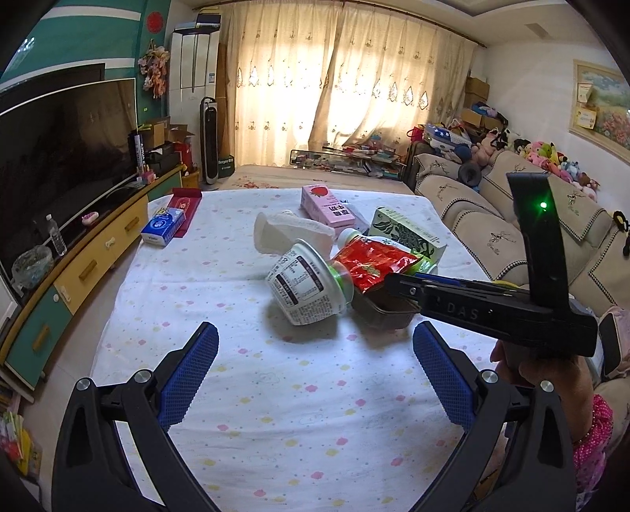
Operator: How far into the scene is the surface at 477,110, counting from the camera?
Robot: About 1.80 m from the camera.
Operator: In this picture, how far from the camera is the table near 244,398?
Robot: 0.19 m from the camera.
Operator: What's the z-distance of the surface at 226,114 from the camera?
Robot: I'd say 2.32 m.
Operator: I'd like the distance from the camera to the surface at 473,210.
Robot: It's 1.38 m away.
